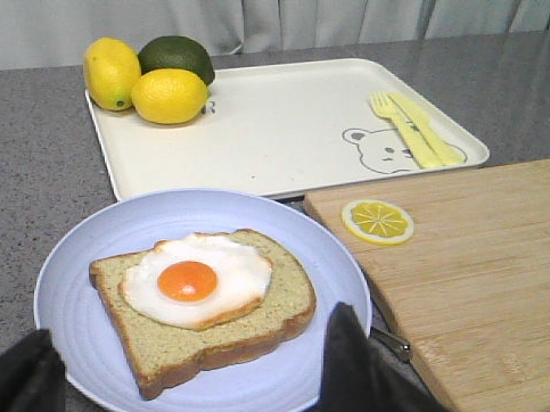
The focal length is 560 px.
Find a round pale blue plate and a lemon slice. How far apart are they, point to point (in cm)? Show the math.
Round pale blue plate: at (253, 395), depth ~ 34.7 cm
Lemon slice: at (379, 222), depth ~ 45.9 cm
Difference in the image plane ~ 16.0 cm
Depth difference = 45.9 - 34.7 = 11.2 cm
Total distance = sqrt(difference in the image plane**2 + depth difference**2) = sqrt(16.0**2 + 11.2**2) = 19.5 cm
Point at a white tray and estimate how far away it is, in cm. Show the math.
Location: (284, 130)
Edge pixels: (101, 146), (446, 116)
Apparent size = sqrt((446 - 101)**2 + (146 - 116)**2) = 346 px
Actual size ~ 37.8 cm
Distance from the camera = focal length * actual size / apparent size = 560 * 37.8 / 346 = 61.2 cm
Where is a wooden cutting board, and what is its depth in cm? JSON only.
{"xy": [473, 289], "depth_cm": 40.6}
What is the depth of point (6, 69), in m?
0.71
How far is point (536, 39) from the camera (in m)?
0.86
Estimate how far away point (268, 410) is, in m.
0.33
